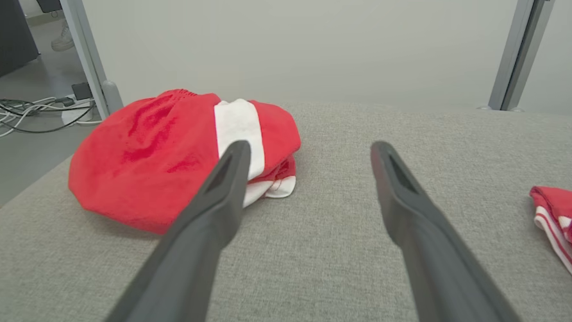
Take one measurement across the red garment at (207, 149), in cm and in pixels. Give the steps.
Physical size ≈ 18.2 cm
Opposite edges: (71, 190), (294, 123)
Size in the image = √((294 − 71)² + (190 − 123)²) = 233 px
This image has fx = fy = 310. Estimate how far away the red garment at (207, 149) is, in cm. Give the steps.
Distance = focal length × physical size ÷ size in the image = 310 × 18.2 ÷ 233 = 24.2 cm
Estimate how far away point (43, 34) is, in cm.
196.8
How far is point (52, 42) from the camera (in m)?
1.735
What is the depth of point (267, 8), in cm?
67.4
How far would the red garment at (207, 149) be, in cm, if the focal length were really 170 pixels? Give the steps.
Distance = focal length × physical size ÷ size in the image = 170 × 18.2 ÷ 233 = 13.3 cm
